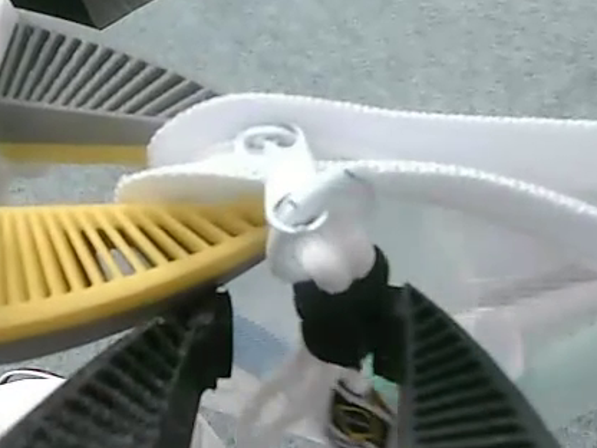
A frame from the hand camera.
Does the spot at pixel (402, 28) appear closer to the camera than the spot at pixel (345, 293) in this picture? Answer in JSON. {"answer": false}
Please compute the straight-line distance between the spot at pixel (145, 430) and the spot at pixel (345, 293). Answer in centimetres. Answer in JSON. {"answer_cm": 4.3}
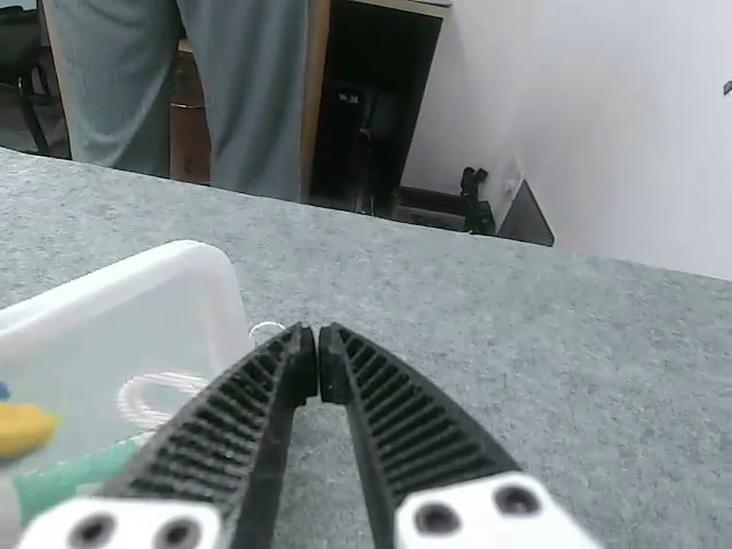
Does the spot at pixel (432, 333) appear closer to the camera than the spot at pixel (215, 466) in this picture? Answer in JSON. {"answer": false}
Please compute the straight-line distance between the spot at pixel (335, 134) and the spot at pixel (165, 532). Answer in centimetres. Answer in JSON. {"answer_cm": 153.5}
